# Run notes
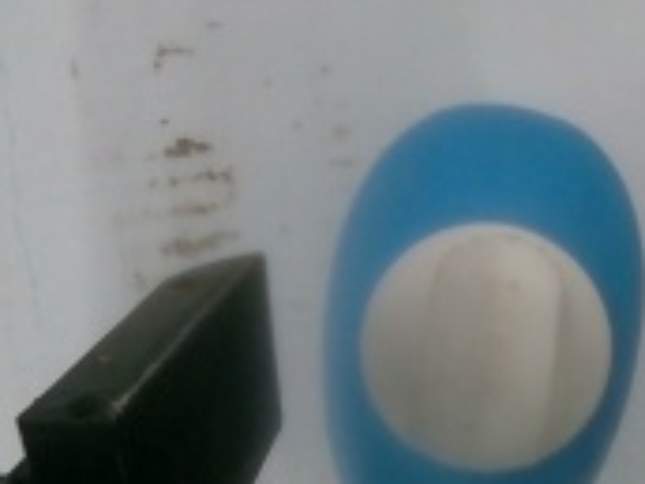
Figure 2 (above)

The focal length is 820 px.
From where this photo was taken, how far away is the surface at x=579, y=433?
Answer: approximately 10.5 centimeters
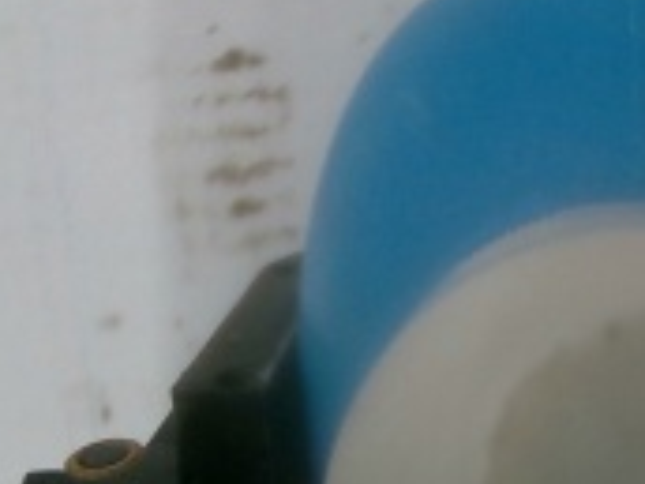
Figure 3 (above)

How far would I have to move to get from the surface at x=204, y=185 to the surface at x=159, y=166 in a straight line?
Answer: approximately 1.6 centimeters
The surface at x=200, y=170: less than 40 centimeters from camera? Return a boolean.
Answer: true
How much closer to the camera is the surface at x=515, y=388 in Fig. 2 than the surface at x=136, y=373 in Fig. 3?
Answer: 19.1 centimeters
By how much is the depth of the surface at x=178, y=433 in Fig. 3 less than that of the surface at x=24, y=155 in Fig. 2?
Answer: 23.6 centimeters
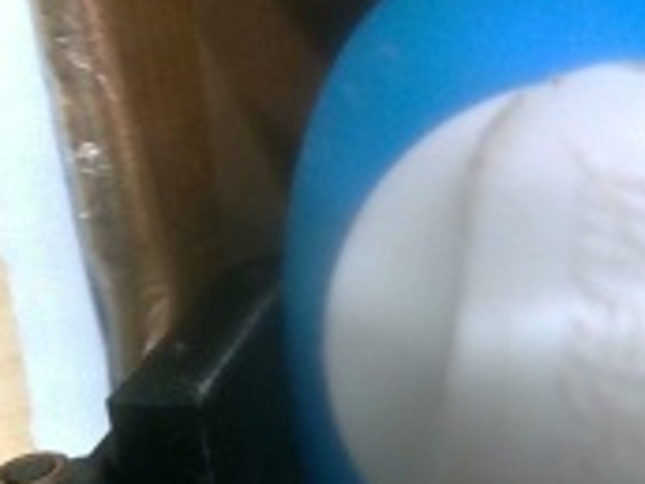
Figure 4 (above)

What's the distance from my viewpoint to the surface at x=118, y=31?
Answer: approximately 9.0 centimeters
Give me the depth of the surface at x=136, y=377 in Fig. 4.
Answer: approximately 7.2 centimeters
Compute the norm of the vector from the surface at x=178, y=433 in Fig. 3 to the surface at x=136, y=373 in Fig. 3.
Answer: approximately 21.3 centimeters
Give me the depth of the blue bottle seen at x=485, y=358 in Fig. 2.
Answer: approximately 9.5 centimeters
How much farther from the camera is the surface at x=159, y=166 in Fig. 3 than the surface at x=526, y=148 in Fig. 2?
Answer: 14.4 centimeters
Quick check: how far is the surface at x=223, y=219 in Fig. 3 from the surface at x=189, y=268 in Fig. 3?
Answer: approximately 2.0 centimeters
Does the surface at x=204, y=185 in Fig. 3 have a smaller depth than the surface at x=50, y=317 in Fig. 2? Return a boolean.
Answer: true
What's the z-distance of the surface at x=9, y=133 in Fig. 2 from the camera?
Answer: approximately 31.7 centimeters
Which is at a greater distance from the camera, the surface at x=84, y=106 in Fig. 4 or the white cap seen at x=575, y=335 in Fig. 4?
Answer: the surface at x=84, y=106 in Fig. 4
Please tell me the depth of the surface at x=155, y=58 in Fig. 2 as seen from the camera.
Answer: approximately 30.5 centimeters
